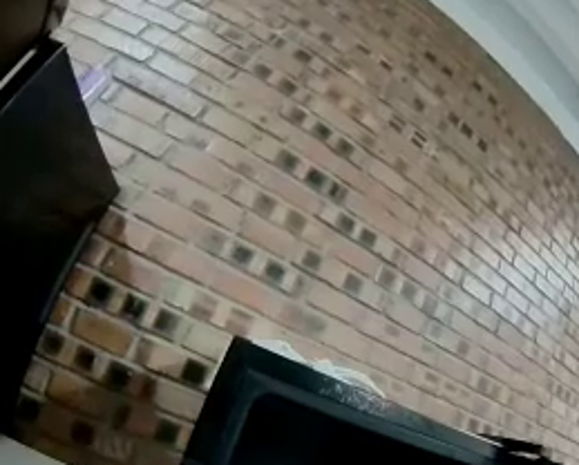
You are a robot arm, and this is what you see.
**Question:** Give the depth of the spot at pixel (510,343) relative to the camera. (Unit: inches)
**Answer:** around 32.1 inches

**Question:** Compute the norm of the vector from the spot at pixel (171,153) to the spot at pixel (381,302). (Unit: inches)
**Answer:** around 21.7 inches

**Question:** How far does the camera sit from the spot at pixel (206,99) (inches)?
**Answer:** around 30.8 inches

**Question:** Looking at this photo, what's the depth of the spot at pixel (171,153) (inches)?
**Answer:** around 28.4 inches

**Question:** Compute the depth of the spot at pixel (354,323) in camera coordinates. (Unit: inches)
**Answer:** around 27.8 inches

